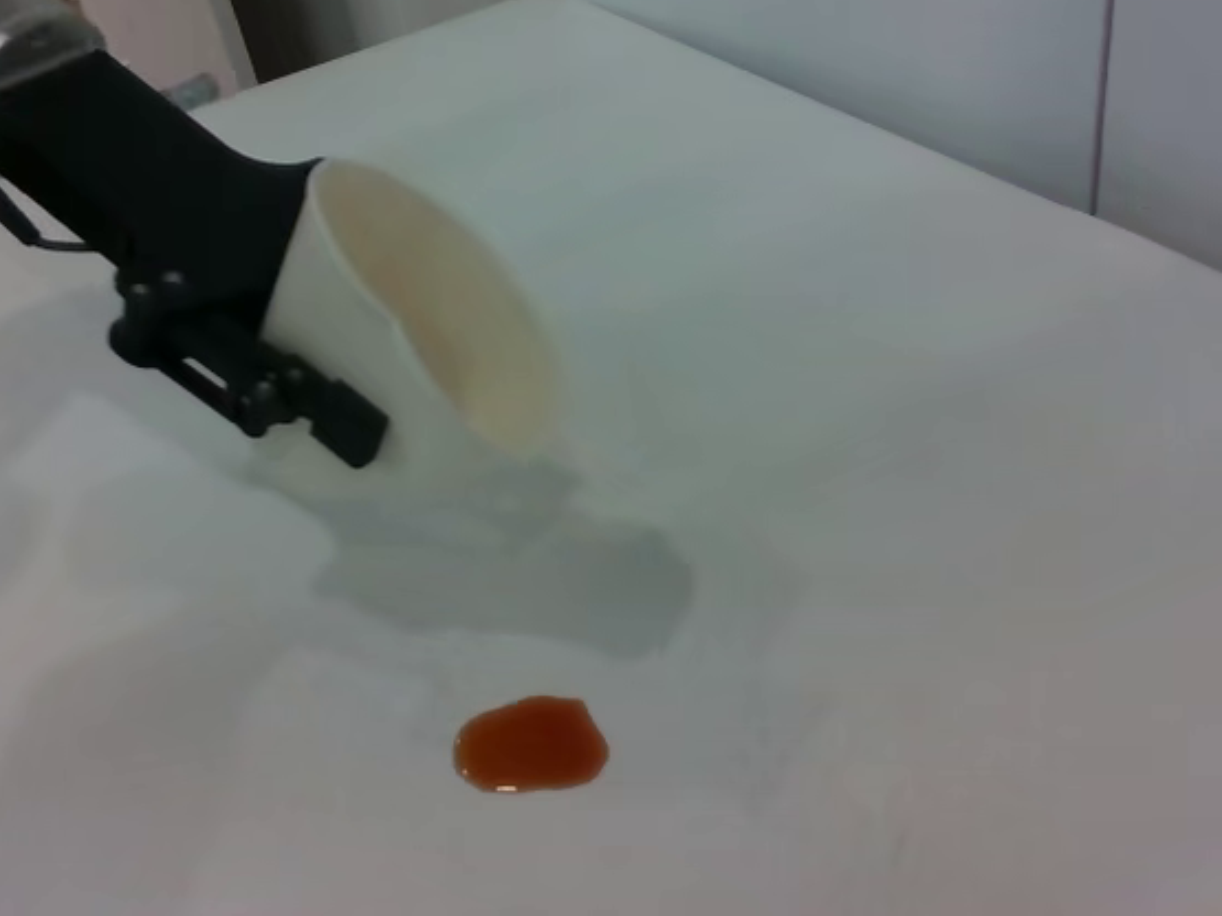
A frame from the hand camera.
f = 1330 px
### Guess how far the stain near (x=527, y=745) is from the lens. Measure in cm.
About 37.4 cm

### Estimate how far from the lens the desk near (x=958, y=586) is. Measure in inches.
About 15.7 in

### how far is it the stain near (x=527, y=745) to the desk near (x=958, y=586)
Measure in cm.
About 13.7 cm

